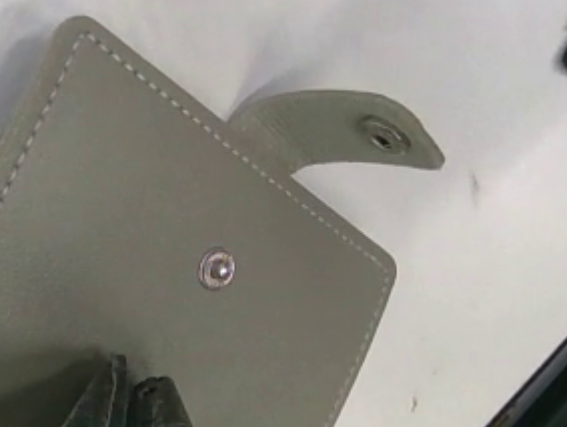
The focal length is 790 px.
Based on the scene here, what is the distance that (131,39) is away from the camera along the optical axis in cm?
15.1

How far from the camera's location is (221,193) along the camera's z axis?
15.3cm

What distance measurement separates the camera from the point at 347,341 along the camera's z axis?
18.5 centimetres

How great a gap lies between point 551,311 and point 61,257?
207mm

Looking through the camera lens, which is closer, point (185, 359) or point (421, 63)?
point (185, 359)

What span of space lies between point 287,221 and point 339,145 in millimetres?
19

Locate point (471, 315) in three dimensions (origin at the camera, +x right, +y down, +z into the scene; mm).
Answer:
(58, 32, 252)

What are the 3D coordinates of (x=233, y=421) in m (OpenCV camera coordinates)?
(-0.011, 0.045, 0.166)

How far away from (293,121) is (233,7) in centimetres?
2.7

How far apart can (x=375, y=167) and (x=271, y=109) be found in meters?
0.050

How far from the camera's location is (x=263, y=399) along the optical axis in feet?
0.560

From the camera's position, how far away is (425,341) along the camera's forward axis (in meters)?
0.238

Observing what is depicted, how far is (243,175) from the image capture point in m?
0.156

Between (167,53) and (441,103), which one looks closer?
(167,53)

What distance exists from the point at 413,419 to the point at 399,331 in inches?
1.30

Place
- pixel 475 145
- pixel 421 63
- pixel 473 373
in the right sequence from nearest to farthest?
pixel 421 63 → pixel 475 145 → pixel 473 373

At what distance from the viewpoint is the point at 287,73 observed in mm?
181

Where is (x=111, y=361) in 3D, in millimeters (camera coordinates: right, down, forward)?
(-32, 27, 141)

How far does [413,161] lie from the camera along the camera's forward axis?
0.157 metres

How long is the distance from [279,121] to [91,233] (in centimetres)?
5.1

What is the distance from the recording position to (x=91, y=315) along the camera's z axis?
13.7 centimetres

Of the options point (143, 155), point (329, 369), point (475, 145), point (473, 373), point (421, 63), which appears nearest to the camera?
point (143, 155)
